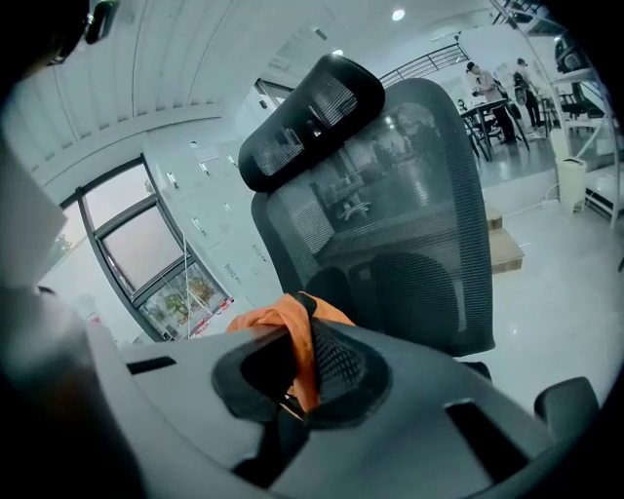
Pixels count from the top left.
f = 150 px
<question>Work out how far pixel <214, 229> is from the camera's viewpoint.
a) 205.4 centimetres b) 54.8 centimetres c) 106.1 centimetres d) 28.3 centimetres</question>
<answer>c) 106.1 centimetres</answer>
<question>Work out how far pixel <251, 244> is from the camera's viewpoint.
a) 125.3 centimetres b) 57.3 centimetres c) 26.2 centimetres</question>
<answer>a) 125.3 centimetres</answer>
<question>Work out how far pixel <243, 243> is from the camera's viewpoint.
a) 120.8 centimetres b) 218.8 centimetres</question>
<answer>a) 120.8 centimetres</answer>
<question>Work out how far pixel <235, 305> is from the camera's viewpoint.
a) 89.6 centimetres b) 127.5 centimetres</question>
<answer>b) 127.5 centimetres</answer>
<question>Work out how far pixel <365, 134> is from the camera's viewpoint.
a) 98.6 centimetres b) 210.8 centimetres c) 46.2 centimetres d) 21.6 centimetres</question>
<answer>d) 21.6 centimetres</answer>
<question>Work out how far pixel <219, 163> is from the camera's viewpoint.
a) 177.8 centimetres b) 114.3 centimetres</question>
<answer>b) 114.3 centimetres</answer>
